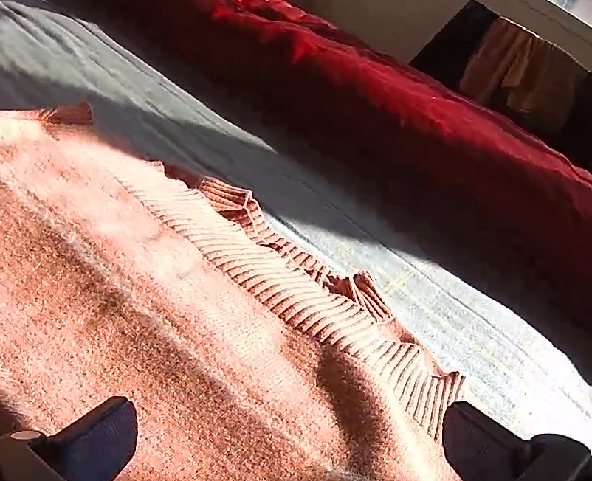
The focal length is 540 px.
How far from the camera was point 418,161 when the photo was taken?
2.370 ft

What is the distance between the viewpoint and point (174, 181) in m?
0.458

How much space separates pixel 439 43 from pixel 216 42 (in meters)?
1.158

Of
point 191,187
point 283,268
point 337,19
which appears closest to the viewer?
point 283,268

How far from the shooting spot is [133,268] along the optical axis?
1.028ft

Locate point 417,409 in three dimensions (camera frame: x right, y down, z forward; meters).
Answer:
(0.077, 0.106, 0.329)

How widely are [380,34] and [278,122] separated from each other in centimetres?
184.3

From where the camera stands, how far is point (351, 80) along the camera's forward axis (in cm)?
78.7

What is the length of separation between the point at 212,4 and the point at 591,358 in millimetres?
814

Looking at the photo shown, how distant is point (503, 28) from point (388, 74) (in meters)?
1.004

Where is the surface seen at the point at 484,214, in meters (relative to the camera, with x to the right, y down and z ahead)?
(0.245, -0.036, 0.688)

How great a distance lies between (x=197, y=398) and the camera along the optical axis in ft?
0.839

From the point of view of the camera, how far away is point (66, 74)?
0.615 m

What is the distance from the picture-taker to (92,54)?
721 mm

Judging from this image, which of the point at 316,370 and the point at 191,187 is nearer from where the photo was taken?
the point at 316,370

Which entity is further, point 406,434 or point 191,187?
point 191,187

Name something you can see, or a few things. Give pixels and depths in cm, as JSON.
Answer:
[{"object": "red duvet", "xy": [429, 120], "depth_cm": 75.1}]

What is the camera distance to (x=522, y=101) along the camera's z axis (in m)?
1.591
